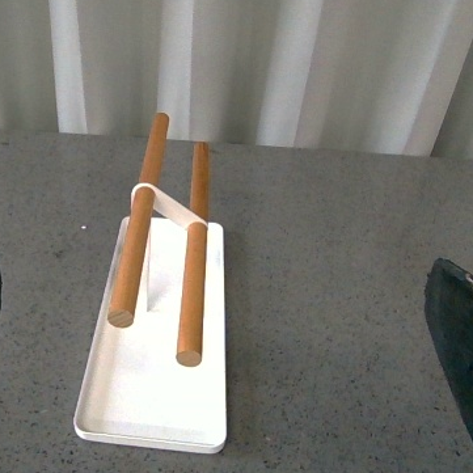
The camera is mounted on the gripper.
Input: Does the end effector have to travel left to line up with the tray @ <155, 372>?
Output: Yep.
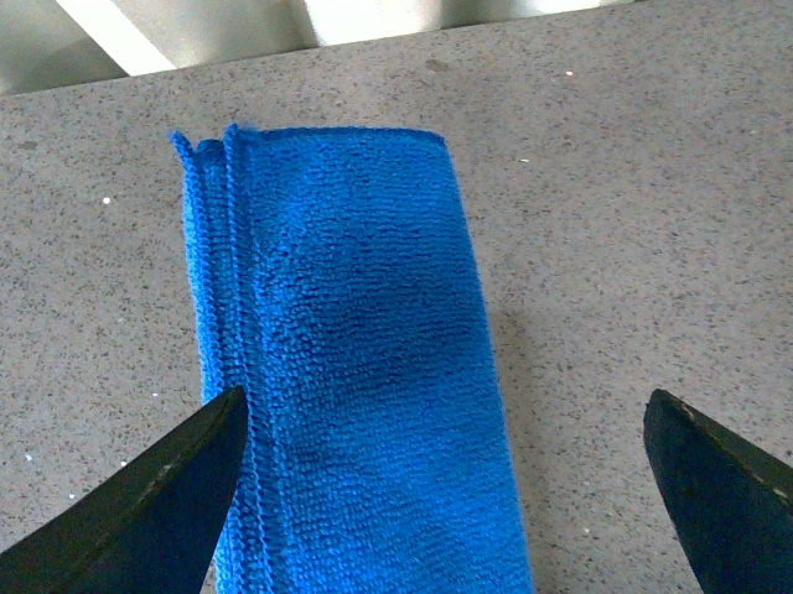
Input: Does the end effector have to travel left to line up with the towel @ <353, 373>?
Output: Yep.
